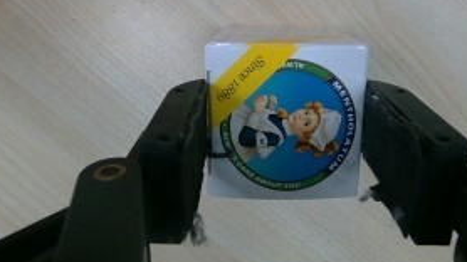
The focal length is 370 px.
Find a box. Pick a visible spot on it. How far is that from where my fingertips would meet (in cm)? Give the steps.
Where the fingertips would meet: at (281, 113), depth ≈ 11.2 cm
Box: at (286, 73), depth ≈ 8.4 cm
Ahead = object depth − fingertip depth = 8.4 − 11.2 = -2.8 cm
Right of the fingertips ≈ -0.1 cm
Down from the fingertips ≈ -1.1 cm
Straight-line distance = √(ahead² + right² + down²) = √((-2.8)² + (-0.1)² + (-1.1)²) = 3.0 cm
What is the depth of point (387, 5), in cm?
15.5
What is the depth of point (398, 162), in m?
0.079
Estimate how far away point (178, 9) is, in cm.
15.6
